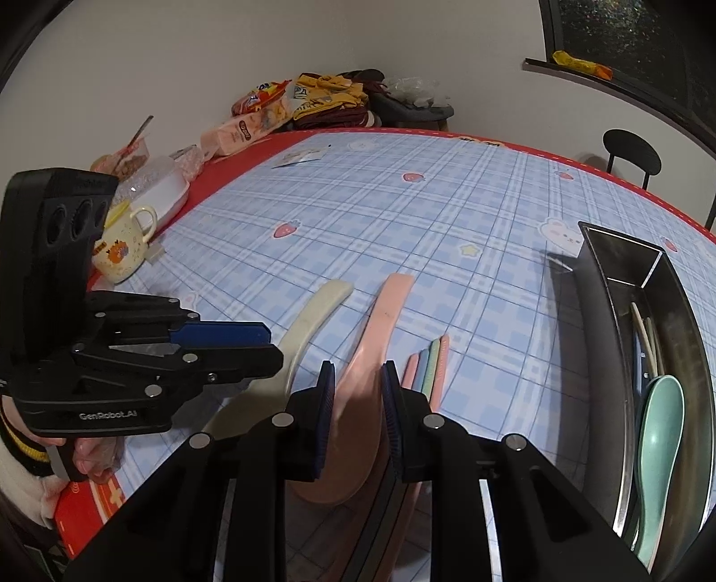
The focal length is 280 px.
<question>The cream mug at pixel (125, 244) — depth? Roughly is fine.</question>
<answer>I'd say 26 centimeters.</answer>
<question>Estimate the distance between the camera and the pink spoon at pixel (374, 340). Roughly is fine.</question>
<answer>Depth: 16 centimeters.</answer>
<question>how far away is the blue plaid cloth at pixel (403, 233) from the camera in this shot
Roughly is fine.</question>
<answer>Somewhere near 23 centimeters.</answer>
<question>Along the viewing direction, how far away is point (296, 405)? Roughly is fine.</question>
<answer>Its depth is about 9 centimeters.</answer>
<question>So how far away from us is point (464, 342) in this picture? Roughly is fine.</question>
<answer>It's 15 centimeters away.</answer>
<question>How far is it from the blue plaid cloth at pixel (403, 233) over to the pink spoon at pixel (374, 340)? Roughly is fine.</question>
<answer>Around 11 centimeters.</answer>
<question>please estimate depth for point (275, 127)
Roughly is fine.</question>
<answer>Approximately 66 centimeters.</answer>
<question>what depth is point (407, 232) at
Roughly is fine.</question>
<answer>Somewhere near 23 centimeters.</answer>
